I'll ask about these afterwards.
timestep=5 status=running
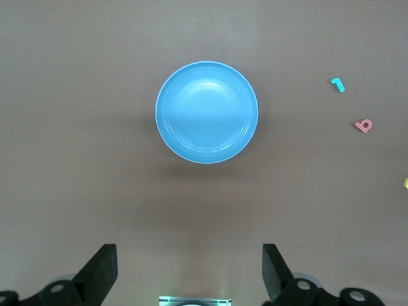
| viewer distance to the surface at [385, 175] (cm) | 54.0 |
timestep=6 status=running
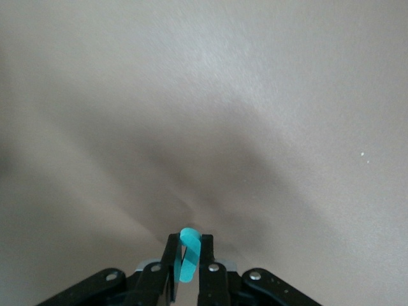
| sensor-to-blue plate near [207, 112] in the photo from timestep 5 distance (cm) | 49.2 |
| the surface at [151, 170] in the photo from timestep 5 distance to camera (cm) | 53.4 |
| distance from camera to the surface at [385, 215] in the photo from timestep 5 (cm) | 57.2 |
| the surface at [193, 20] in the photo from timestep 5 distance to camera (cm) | 44.3 |
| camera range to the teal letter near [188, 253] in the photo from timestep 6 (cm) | 15.3 |
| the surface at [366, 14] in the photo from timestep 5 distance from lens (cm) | 44.0 |
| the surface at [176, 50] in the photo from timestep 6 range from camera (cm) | 15.2 |
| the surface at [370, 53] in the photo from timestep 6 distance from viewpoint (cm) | 14.9 |
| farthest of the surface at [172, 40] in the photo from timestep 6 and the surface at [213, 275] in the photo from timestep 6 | surface at [172, 40] in the photo from timestep 6 |
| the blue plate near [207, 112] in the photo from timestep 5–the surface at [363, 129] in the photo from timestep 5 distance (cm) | 32.2 |
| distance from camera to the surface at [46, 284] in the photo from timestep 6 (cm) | 18.4 |
